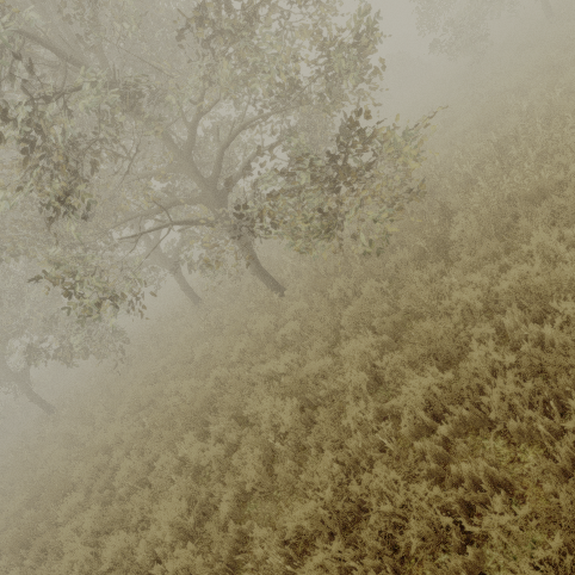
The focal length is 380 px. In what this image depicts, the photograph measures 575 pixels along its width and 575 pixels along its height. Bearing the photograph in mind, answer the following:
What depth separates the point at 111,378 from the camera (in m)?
15.6

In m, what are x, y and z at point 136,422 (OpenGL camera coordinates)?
(-4.12, -3.72, -10.32)

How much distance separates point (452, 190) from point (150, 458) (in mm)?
8851

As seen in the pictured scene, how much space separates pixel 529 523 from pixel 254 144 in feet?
36.9

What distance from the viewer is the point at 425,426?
4433mm

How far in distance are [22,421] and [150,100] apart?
2305 centimetres

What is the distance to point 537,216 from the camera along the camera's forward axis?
221 inches

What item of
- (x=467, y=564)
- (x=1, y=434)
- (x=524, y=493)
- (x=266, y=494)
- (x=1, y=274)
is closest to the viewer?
(x=467, y=564)

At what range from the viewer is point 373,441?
4.65 meters

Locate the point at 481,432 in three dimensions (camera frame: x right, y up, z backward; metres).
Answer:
(2.06, -1.55, -3.97)

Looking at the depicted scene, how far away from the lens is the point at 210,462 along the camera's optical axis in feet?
21.7

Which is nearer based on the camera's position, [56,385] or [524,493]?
[524,493]

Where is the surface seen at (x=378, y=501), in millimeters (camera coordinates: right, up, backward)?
(936, -2199, -3808)

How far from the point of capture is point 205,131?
39.9 feet

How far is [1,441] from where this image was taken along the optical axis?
67.2 feet

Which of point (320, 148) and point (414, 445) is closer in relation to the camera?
point (414, 445)

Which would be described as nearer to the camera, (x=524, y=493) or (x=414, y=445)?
(x=524, y=493)

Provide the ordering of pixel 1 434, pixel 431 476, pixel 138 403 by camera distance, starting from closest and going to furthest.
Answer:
pixel 431 476 < pixel 138 403 < pixel 1 434

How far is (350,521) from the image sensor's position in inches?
164

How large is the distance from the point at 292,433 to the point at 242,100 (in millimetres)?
8820

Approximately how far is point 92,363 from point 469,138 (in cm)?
2169

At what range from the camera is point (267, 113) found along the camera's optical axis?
8646mm
